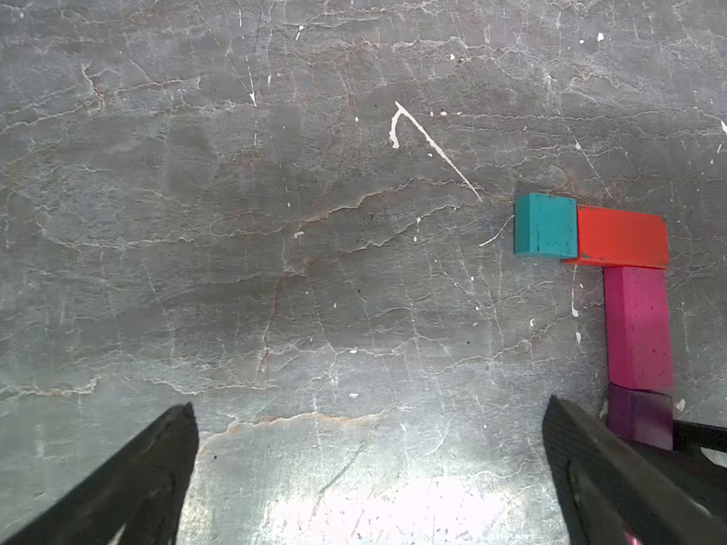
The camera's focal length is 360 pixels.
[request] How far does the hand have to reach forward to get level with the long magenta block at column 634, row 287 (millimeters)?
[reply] 102 millimeters forward.
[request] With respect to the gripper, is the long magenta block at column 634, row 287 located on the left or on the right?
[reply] Going by the photo, right.
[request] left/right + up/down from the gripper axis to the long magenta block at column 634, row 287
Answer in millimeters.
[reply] It's 146 millimeters to the right and 32 millimeters down in the gripper's frame.
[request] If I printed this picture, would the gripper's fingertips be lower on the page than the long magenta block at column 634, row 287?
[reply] Yes.
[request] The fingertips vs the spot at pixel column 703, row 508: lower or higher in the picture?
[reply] In the picture, the fingertips appear higher than the spot at pixel column 703, row 508.
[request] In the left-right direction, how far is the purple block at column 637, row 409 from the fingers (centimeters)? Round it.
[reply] From here, 14 centimeters to the right.
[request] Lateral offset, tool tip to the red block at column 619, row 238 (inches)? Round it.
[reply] Roughly 5 inches to the right.
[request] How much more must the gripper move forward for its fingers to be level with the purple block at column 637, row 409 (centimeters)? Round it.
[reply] About 7 centimeters, forward only.
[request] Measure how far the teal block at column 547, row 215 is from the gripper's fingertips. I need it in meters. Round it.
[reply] Roughly 0.15 meters.
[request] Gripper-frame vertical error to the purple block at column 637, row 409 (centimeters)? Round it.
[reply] In the tool frame, the vertical correction needed to align with the purple block at column 637, row 409 is 8 centimeters down.
